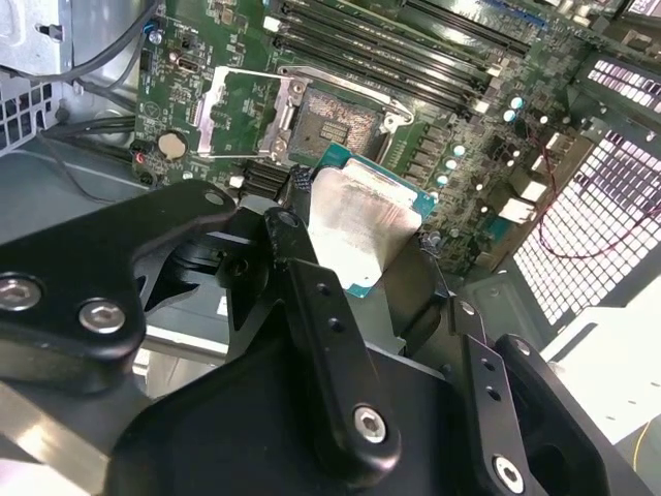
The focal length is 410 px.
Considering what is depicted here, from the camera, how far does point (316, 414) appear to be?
6.3cm

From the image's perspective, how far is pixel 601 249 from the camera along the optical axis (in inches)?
9.57

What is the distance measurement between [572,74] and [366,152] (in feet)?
0.49

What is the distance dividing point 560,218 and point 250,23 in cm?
24.9

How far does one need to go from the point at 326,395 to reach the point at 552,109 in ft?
1.00

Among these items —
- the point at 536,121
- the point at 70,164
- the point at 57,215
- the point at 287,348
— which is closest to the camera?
the point at 287,348

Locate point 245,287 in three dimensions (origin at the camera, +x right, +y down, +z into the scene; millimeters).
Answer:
(-22, 11, 108)

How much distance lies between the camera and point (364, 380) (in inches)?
2.68

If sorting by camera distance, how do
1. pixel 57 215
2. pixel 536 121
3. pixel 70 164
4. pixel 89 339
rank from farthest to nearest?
pixel 70 164 > pixel 536 121 > pixel 57 215 > pixel 89 339

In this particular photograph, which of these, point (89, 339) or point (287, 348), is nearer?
point (89, 339)

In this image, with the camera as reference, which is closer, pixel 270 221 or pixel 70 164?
pixel 270 221

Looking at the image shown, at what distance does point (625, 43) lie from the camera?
0.22 m

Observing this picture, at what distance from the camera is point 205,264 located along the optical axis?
104 mm

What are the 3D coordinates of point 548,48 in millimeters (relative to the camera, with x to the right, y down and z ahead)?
(147, -132, 270)

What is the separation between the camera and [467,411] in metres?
0.08

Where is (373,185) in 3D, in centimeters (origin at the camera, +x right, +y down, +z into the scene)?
(1.5, -2.1, 14.1)

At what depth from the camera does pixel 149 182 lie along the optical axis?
332 mm

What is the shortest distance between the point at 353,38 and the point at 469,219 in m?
0.17

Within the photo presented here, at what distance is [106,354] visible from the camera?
0.06 meters

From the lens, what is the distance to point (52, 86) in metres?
0.30

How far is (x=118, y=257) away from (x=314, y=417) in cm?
4.3

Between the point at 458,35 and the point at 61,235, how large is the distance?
0.27 metres

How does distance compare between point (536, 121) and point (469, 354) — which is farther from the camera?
point (536, 121)
